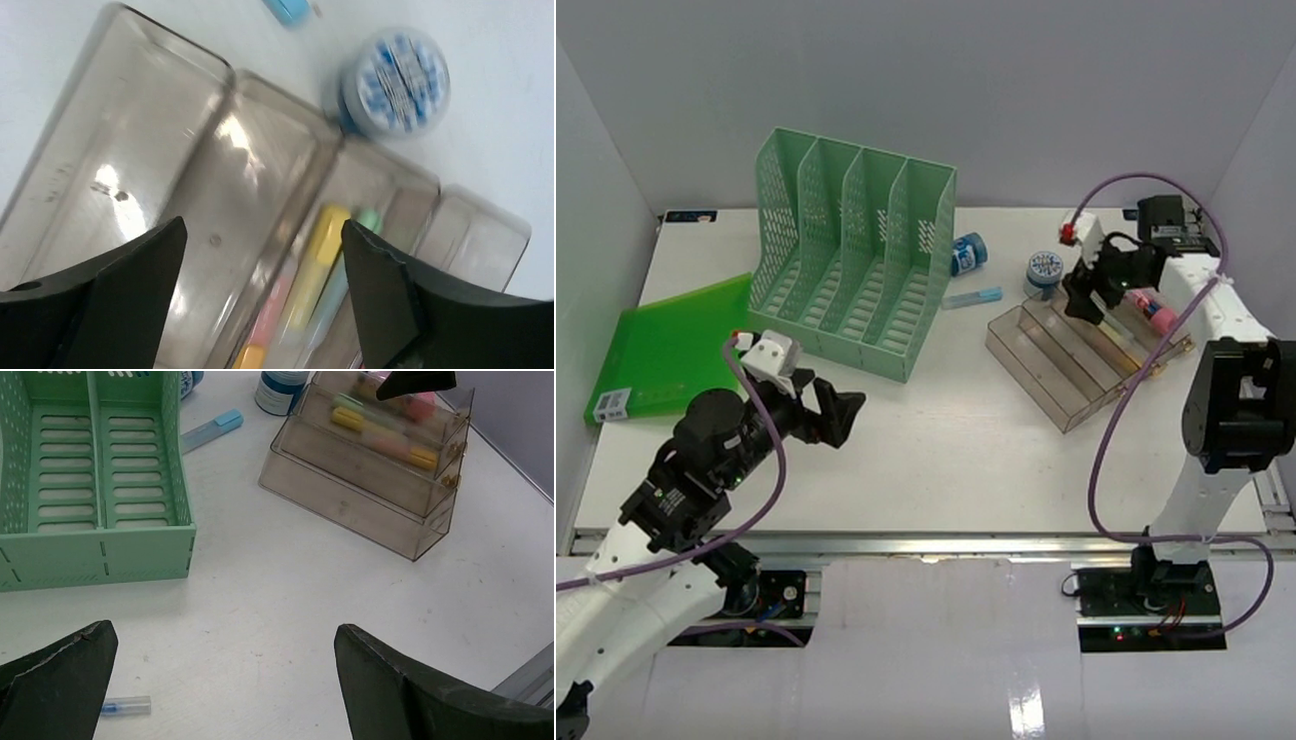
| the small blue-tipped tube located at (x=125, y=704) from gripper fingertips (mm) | 248 |
